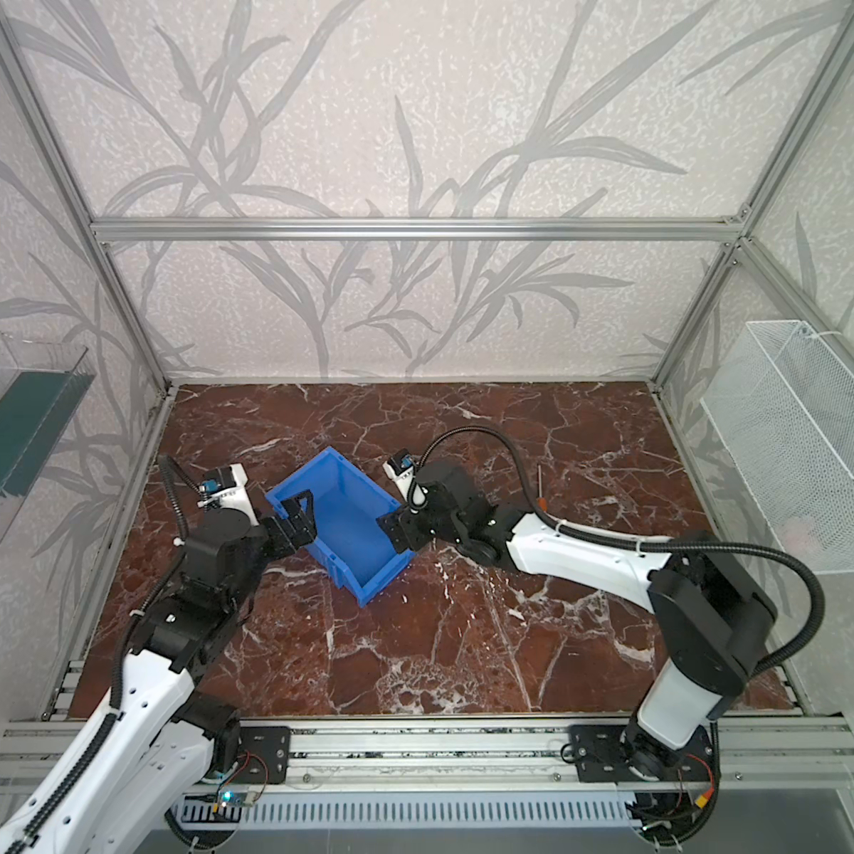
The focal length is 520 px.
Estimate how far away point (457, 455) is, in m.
1.101
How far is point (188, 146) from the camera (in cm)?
87.2
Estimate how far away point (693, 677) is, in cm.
49.8
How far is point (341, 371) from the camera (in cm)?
125.9
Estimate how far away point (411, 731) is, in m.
0.785
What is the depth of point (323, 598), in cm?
90.4
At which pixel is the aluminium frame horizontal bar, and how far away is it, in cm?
(694, 229), 95.6 cm
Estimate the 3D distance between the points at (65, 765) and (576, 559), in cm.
51.1
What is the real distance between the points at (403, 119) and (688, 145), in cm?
47.8
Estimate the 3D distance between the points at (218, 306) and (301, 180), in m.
0.339
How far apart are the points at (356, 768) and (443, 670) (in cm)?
18.8
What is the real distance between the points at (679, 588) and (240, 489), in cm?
50.4
